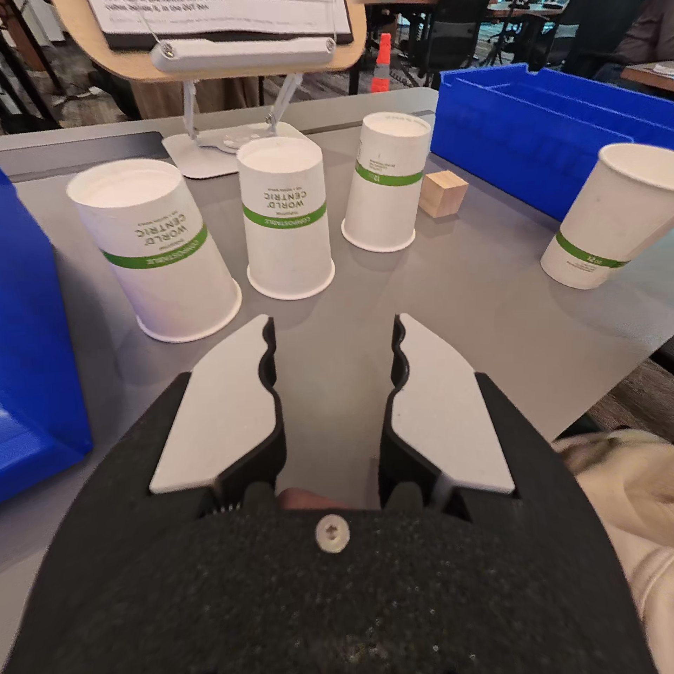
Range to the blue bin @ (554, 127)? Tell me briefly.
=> I'd estimate 33.3 cm.
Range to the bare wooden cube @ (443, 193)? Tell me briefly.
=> I'd estimate 34.2 cm.
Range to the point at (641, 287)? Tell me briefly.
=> I'd estimate 30.5 cm.
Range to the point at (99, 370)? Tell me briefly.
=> I'd estimate 21.5 cm.
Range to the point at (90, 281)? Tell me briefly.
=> I'd estimate 27.2 cm.
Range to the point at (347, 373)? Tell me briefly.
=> I'd estimate 22.5 cm.
